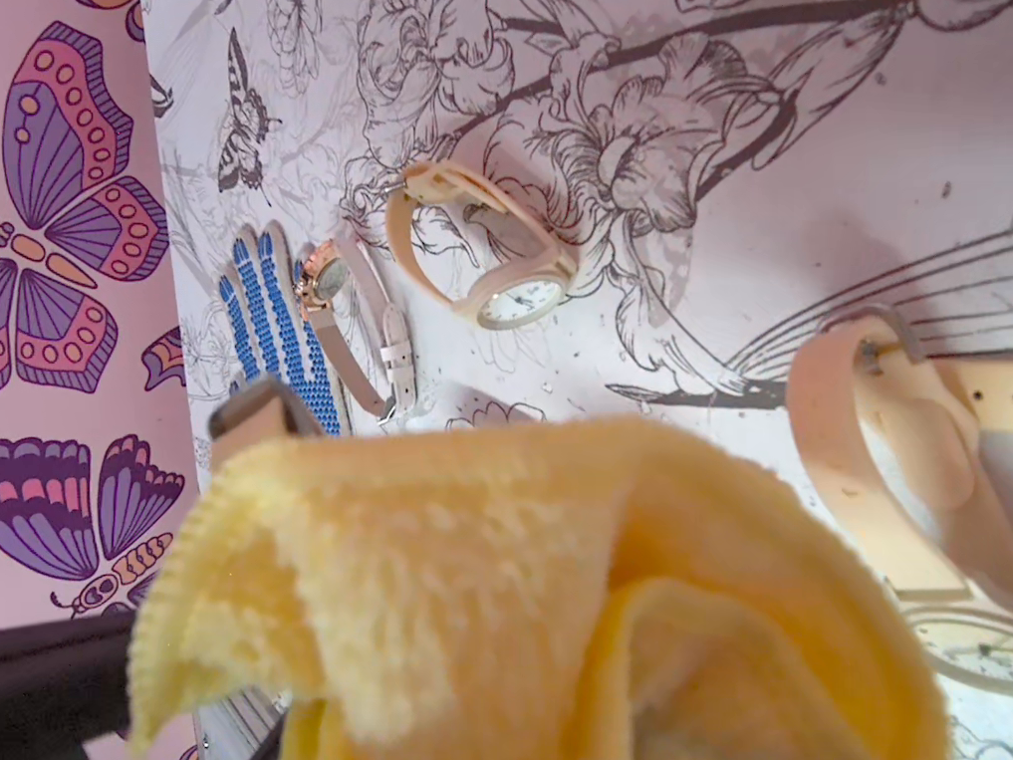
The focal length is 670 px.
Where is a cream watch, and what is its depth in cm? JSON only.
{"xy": [340, 262], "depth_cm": 31.3}
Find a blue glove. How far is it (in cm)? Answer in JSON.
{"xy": [260, 279], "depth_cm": 38.3}
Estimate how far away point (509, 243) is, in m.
0.239
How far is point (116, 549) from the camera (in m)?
0.600
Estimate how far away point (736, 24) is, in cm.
16.7
